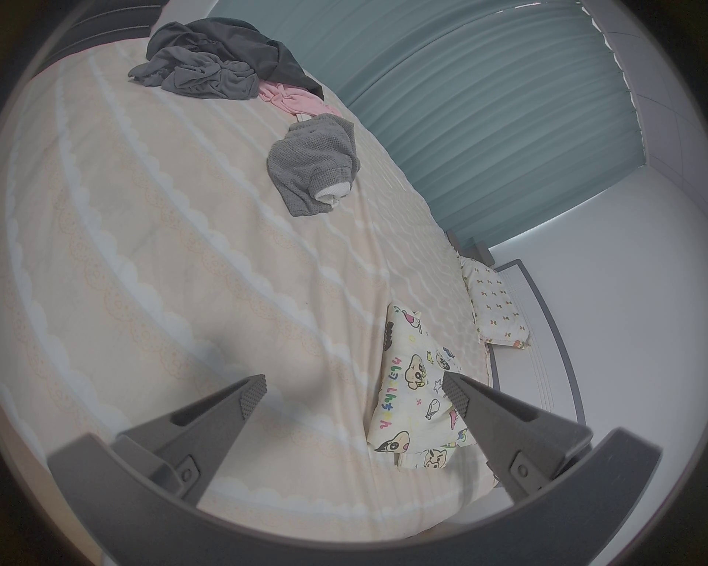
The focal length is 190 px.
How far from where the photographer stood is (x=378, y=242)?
0.347m

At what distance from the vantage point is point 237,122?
210 mm

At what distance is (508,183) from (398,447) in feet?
5.925

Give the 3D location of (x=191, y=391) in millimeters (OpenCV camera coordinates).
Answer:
(-106, 71, 92)

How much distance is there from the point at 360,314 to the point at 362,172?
17.15 inches

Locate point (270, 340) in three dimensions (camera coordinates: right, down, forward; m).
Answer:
(-0.069, 0.048, 0.151)

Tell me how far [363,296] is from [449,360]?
227mm

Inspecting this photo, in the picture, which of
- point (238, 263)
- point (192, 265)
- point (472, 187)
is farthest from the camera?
point (472, 187)

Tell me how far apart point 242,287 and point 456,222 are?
1.784 m

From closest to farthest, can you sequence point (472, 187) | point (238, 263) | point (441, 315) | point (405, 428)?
1. point (238, 263)
2. point (405, 428)
3. point (441, 315)
4. point (472, 187)

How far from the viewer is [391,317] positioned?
10.45 inches

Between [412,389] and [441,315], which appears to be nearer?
[412,389]

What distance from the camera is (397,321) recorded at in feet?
0.835

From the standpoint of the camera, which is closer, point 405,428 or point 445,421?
point 405,428

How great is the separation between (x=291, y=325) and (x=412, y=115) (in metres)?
1.518

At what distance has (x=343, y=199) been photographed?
1.119ft

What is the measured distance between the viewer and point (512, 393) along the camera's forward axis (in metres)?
0.760

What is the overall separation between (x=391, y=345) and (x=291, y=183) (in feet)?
0.798

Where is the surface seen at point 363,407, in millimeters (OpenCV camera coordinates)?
(13, 140, 192)

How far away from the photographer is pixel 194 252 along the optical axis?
12.8 cm

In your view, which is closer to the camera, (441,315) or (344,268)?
(344,268)

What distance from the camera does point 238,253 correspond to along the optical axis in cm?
15.8

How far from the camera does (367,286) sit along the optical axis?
28.4 cm
